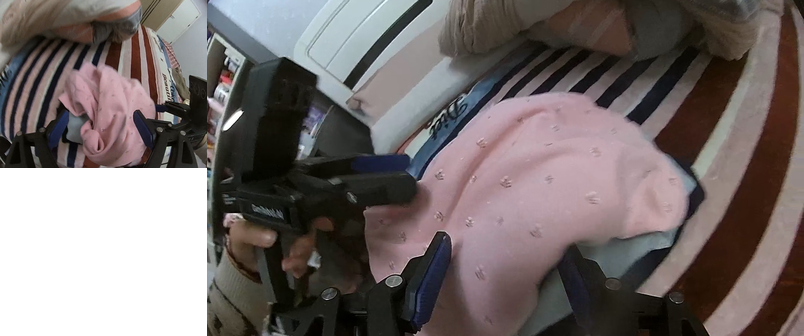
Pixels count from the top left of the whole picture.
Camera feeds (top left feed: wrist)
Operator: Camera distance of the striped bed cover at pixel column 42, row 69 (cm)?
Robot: 34.6 cm
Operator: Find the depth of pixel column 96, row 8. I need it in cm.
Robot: 21.7 cm
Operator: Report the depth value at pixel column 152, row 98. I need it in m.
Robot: 0.476 m
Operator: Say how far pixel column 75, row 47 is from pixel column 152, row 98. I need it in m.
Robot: 0.531 m
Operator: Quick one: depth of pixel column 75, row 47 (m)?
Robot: 0.460 m
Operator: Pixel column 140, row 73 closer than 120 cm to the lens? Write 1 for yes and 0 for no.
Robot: 1
